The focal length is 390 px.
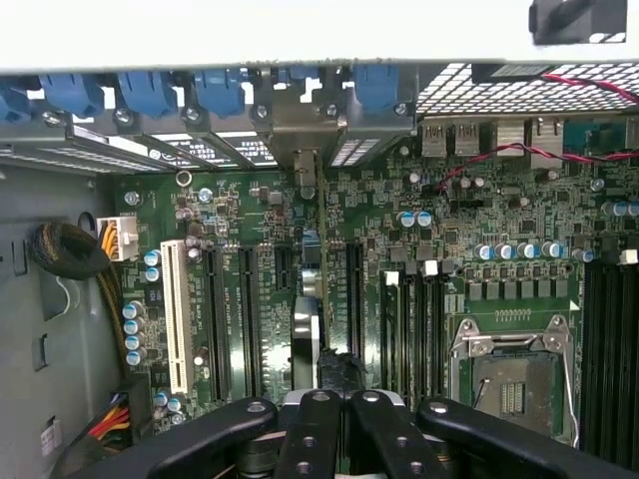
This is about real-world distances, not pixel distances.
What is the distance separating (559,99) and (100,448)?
0.265 m

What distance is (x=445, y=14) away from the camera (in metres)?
0.074

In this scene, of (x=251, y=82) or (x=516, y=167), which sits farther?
(x=516, y=167)

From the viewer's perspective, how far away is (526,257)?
0.232 metres

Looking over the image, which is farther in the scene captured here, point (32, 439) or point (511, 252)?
point (511, 252)

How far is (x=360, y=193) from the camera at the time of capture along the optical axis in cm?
22.7

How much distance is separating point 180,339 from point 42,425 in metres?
0.070

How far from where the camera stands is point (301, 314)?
0.532ft

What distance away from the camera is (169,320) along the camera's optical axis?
218 mm

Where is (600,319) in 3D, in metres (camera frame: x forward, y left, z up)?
(0.237, -0.171, -0.046)

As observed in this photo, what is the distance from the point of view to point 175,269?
21.5cm

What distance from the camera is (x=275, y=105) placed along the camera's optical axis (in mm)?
113

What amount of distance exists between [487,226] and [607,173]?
7.8 centimetres

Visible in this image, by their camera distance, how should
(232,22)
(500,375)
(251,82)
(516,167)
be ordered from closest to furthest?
(232,22)
(251,82)
(516,167)
(500,375)

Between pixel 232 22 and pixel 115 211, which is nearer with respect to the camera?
pixel 232 22

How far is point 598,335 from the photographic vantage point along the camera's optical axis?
237mm

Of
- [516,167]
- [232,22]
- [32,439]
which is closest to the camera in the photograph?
[232,22]

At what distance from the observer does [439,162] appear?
224 mm

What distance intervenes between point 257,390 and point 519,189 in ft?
0.639

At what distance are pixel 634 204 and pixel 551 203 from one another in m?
0.047

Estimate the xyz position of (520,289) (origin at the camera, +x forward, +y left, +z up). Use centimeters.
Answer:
(23.0, -11.9, -2.7)

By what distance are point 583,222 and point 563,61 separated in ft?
0.623

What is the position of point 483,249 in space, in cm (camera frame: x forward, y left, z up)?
(22.6, -9.5, -0.3)
